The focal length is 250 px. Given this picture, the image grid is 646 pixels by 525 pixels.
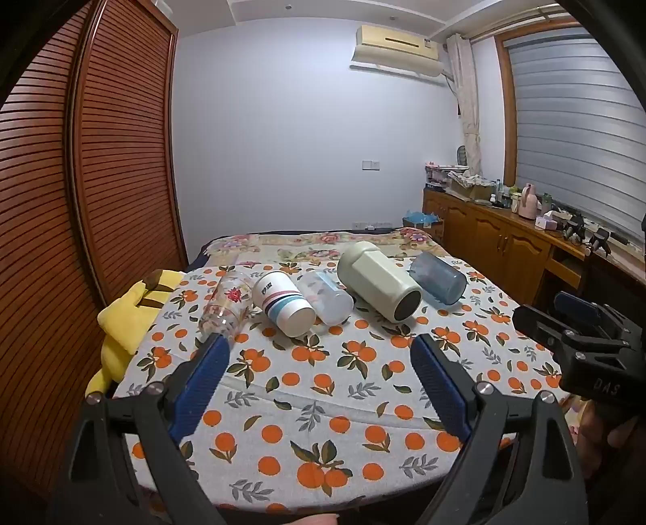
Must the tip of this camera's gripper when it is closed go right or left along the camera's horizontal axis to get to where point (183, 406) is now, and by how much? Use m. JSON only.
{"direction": "left", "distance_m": 0.046}

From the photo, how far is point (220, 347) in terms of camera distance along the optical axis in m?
0.100

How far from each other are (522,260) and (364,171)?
159.1 cm

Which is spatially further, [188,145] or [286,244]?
[188,145]

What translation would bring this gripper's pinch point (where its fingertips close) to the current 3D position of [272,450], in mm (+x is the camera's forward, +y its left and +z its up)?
(53, 45, -135)

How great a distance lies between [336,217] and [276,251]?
3.886ft

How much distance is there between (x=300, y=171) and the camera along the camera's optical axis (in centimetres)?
212.9

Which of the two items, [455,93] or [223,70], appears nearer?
[223,70]

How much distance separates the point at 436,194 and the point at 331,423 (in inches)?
92.57

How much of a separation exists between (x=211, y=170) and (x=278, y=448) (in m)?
2.305

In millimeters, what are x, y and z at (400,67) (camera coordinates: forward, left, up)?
(1722, -767, 1945)

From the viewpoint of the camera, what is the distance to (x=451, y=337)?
0.325 metres

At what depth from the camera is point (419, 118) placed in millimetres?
2025

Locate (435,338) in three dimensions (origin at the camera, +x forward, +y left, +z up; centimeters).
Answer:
(32.8, -16.8, -10.3)

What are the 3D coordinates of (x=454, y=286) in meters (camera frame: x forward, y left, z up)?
(0.377, -0.226, -0.032)

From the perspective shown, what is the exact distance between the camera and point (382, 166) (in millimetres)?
2204

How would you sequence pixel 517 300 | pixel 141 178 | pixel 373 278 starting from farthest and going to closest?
pixel 517 300 → pixel 141 178 → pixel 373 278

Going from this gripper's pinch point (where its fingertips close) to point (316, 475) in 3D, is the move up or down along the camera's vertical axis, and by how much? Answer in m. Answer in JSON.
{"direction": "down", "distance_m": 0.147}

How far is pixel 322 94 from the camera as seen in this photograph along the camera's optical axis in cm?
184.0

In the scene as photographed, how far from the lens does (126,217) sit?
2.403 feet

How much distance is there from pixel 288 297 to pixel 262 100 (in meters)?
2.166

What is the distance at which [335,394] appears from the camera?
24.8 cm

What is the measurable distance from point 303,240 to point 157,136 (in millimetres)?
1043

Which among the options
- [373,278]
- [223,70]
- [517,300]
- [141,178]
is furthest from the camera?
[223,70]

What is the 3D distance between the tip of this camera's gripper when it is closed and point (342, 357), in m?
0.191

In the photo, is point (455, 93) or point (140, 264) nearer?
point (140, 264)

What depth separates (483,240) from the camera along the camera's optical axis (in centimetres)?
153.8
